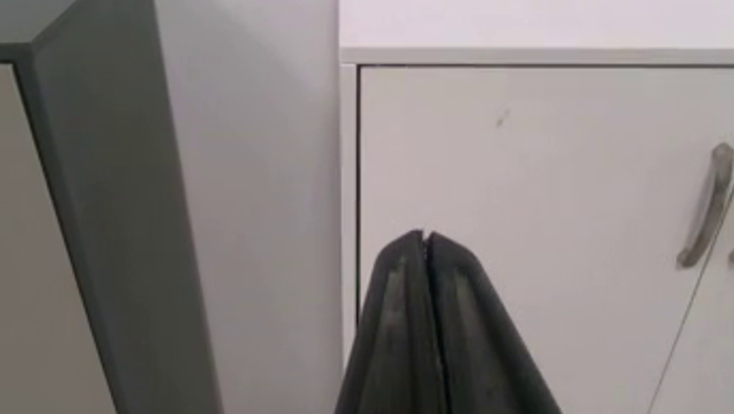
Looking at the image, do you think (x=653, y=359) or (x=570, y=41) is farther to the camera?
(x=653, y=359)

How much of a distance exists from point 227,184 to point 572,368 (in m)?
0.388

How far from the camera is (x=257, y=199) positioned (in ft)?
2.427

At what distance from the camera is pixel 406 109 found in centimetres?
40.0

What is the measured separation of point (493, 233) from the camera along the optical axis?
0.451 meters

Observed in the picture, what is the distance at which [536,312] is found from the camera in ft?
1.615

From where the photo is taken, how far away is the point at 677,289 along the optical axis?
0.488m

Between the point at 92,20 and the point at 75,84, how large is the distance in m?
0.055

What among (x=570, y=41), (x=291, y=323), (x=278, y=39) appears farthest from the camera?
(x=291, y=323)

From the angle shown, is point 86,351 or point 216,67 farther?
point 216,67

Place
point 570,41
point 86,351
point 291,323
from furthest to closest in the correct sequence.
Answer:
1. point 291,323
2. point 86,351
3. point 570,41

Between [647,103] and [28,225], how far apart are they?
37.0 cm

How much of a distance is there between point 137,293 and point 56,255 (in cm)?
12.5

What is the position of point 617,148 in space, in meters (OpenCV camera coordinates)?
(0.147, -0.034, 0.422)

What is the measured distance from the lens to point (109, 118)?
0.498 m

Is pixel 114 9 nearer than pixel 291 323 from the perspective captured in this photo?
Yes

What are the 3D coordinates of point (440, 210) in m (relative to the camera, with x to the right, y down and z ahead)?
(0.044, 0.003, 0.439)

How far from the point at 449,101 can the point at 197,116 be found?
36.0cm

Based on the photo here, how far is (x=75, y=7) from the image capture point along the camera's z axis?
0.445 m

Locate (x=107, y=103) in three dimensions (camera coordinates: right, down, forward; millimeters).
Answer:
(-180, -70, 500)

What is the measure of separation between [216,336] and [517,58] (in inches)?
22.58

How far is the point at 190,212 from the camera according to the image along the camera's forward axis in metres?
0.746

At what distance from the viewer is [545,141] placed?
0.417 meters
